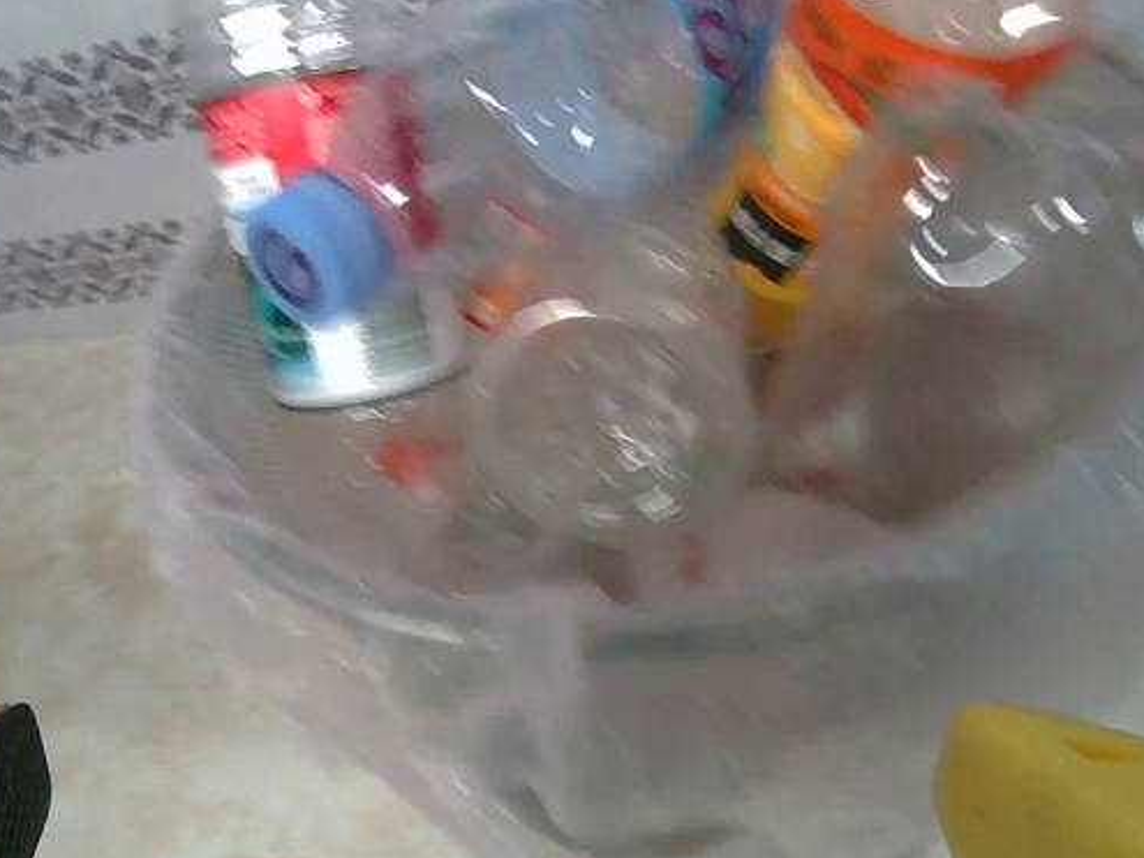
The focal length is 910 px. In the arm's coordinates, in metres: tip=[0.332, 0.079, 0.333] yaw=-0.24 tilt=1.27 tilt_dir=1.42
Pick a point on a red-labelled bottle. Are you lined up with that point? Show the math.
Red-labelled bottle: pixel (262, 126)
Where the gripper would land if it went straight down: below the picture
Error right in the picture ≈ -0.063 m
Error up in the picture ≈ 0.182 m
Picture right, in the arm's axes = (cos(yaw), sin(yaw)) = (cos(-0.24), sin(-0.24)) = (0.971, -0.238)
Picture up, in the arm's axes = (-sin(yaw), cos(yaw)) = (0.238, 0.971)
Move = error right · picture right + error up · picture up = -0.063 · (0.971, -0.238) + 0.182 · (0.238, 0.971) = (-0.018, 0.192) m
New position = tip + move = (0.332, 0.079) + (-0.018, 0.192) = (0.314, 0.271) m
Distance to move = √((-0.018)² + 0.192²) = 0.193 m
Lined up (within 0.02 m)? 0.193 ≥ 0.02, so no
